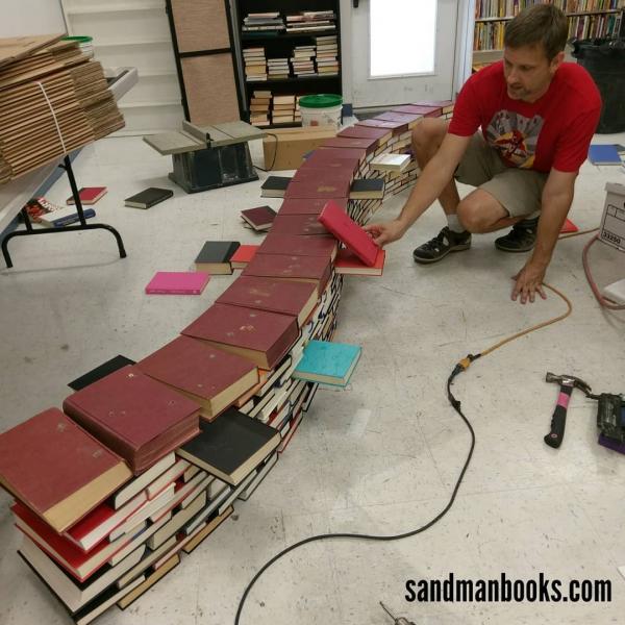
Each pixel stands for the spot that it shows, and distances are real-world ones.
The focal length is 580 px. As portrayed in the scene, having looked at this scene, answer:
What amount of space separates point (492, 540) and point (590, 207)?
229cm

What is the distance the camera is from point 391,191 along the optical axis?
335cm

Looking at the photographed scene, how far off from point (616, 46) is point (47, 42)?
12.3 ft

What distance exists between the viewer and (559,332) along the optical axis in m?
2.10

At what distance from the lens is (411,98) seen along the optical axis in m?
5.39

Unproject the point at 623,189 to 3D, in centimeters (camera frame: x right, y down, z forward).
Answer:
(122, -48, 229)

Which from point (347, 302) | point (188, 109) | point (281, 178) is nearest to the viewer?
point (347, 302)

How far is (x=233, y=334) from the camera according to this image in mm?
1530

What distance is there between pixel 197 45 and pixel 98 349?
330 centimetres

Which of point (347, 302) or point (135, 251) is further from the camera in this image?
point (135, 251)

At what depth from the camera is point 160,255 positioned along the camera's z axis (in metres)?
2.83

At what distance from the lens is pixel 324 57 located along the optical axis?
480cm

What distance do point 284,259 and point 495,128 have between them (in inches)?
44.7

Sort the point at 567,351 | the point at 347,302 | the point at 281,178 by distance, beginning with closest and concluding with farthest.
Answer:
the point at 567,351 < the point at 347,302 < the point at 281,178

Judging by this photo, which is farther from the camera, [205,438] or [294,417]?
[294,417]

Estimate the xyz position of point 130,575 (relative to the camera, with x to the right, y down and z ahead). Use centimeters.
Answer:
(-40, 57, 127)

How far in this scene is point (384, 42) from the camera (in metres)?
5.14

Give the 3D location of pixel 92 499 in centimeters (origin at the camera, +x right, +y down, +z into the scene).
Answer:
(-42, 36, 112)

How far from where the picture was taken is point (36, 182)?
6.43ft

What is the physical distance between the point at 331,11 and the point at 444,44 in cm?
115

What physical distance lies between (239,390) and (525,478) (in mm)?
790

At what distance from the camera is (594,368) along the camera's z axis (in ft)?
6.26

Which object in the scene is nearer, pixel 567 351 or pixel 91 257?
pixel 567 351
